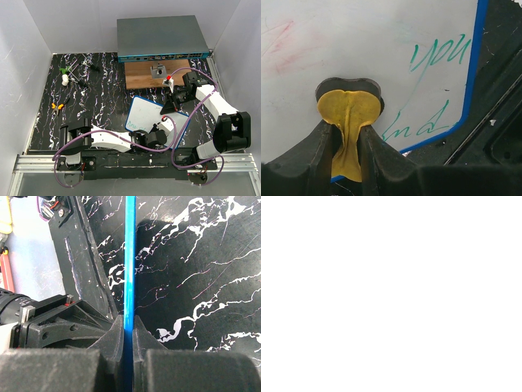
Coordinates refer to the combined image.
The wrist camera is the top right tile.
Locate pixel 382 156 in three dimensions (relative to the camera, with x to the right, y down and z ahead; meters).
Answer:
(-0.004, 0.022, 0.087)

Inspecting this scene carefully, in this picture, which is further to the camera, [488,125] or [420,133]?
[488,125]

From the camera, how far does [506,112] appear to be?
0.237 meters

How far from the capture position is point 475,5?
0.132 m

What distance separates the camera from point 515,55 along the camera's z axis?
253mm

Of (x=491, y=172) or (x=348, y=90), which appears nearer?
(x=491, y=172)

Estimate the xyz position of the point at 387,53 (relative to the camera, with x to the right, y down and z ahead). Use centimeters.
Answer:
(-0.3, -2.4, 12.9)

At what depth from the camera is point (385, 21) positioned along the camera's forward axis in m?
0.118

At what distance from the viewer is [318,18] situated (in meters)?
0.103

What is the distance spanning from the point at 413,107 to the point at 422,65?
3.0 cm

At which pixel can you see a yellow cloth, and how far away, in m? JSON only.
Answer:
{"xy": [350, 110], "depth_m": 0.122}

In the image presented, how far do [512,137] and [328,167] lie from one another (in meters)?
0.184

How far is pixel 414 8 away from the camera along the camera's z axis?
0.120 metres

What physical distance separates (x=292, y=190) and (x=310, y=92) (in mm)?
86

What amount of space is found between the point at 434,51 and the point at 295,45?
0.078 meters

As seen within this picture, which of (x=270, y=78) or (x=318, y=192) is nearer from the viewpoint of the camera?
(x=318, y=192)

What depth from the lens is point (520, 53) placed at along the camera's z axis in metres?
0.255

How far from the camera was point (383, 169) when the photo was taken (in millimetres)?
73
